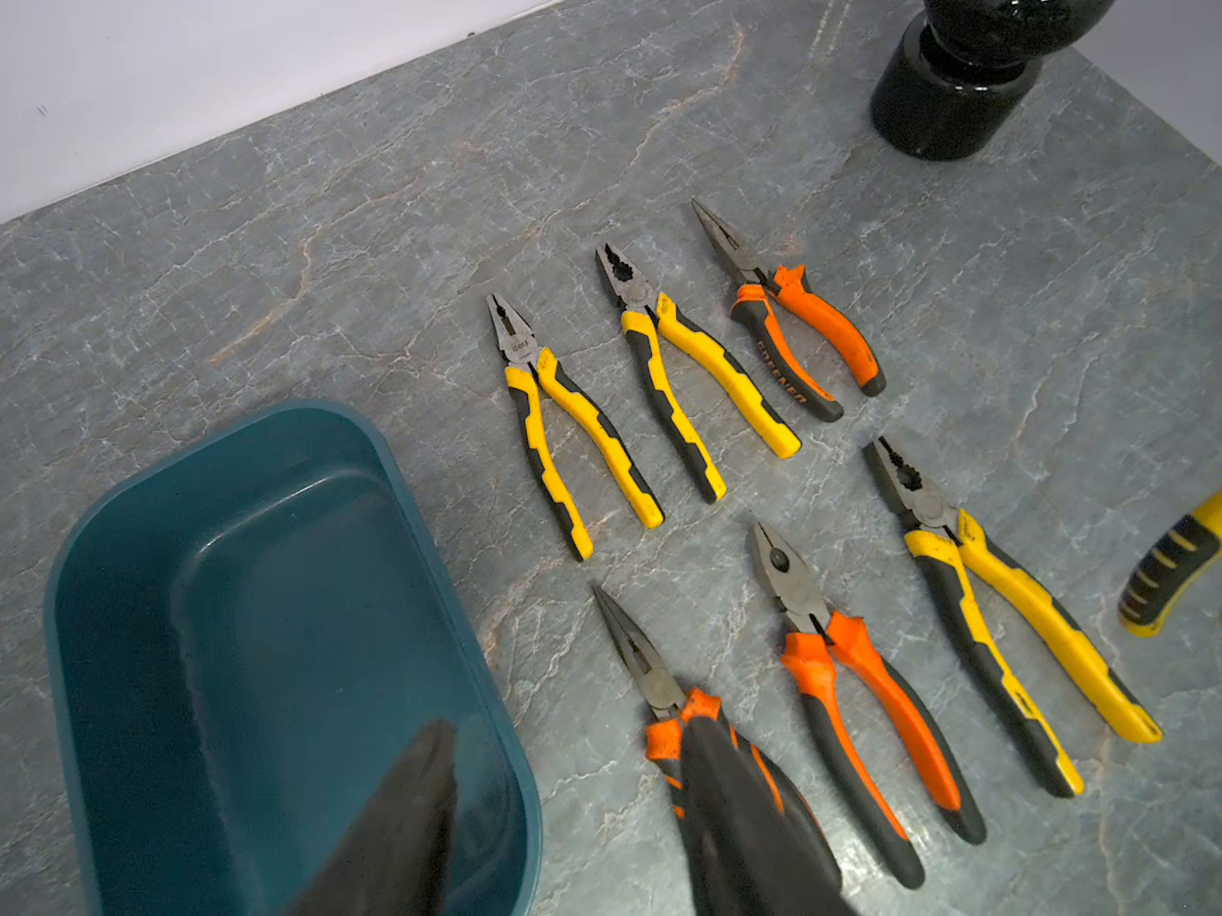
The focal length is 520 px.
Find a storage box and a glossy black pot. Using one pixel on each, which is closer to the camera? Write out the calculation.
Storage box: pixel (117, 639), depth ≈ 25.1 cm
Glossy black pot: pixel (954, 97), depth ≈ 34.5 cm
Comparison: 25.1 < 34.5
Answer: storage box
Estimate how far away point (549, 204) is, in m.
0.384
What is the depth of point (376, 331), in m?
0.353
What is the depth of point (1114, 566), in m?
0.285
